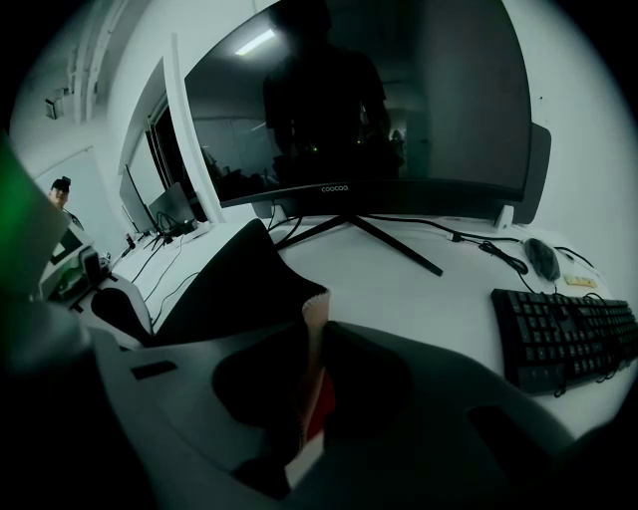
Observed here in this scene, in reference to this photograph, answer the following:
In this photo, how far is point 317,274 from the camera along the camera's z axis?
243 mm

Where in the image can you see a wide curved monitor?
[358, 99]

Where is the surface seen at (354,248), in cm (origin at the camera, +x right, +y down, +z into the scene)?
(6.9, -0.5, 27.8)

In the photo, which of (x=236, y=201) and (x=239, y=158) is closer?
(x=239, y=158)

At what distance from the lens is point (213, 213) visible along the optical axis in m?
0.680

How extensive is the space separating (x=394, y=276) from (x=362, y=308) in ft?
0.236

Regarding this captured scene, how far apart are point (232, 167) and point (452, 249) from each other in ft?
1.509

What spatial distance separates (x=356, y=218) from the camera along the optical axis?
31.1 cm

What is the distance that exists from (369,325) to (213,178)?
438 mm

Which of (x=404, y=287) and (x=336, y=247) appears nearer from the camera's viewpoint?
(x=404, y=287)

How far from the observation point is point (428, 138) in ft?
0.468

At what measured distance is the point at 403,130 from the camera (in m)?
0.150

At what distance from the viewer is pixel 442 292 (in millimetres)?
164

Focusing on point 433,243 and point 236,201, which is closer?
point 433,243

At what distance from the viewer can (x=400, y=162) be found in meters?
0.177

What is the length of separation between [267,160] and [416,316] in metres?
0.329

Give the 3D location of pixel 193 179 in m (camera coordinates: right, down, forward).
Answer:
(-0.618, -0.359, 0.589)

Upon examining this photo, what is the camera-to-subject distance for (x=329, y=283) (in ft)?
0.732
